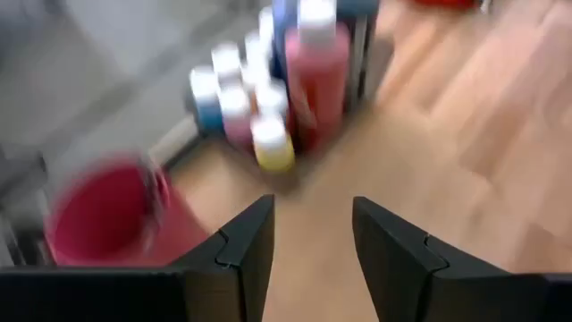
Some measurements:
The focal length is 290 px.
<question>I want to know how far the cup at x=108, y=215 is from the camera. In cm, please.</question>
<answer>That's 20.6 cm.</answer>
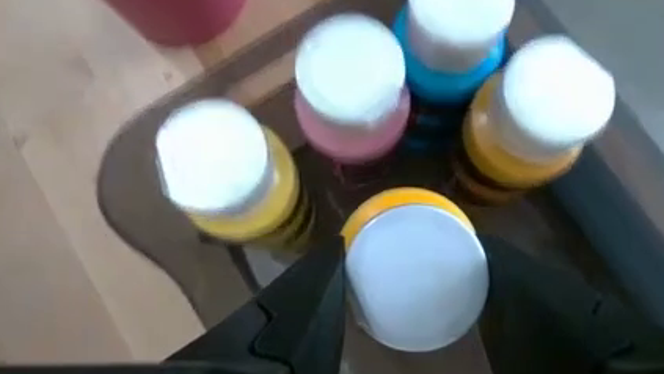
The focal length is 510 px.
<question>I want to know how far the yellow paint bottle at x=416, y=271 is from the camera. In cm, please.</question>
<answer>That's 9.2 cm.</answer>
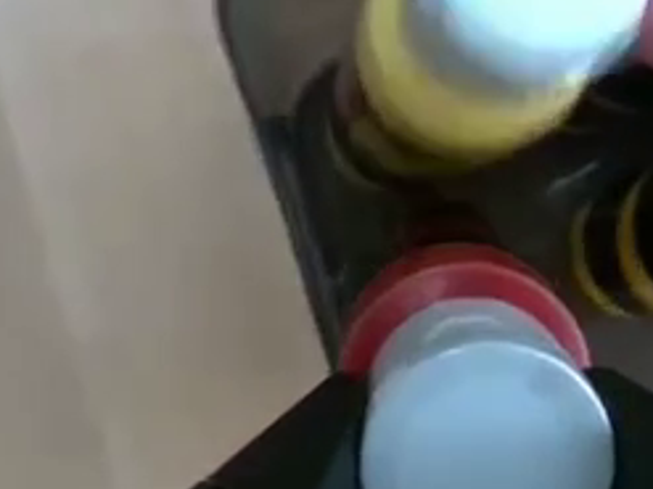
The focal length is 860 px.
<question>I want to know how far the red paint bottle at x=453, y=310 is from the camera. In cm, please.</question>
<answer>That's 10.3 cm.</answer>
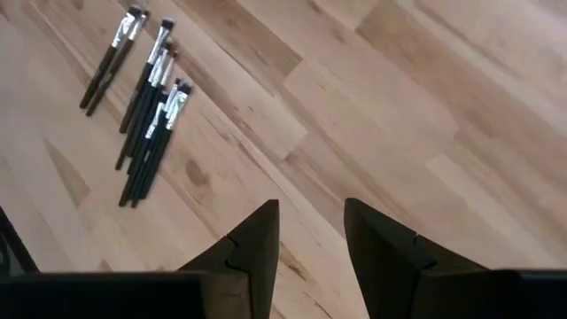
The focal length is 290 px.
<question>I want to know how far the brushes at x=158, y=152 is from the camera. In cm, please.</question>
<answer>That's 30.2 cm.</answer>
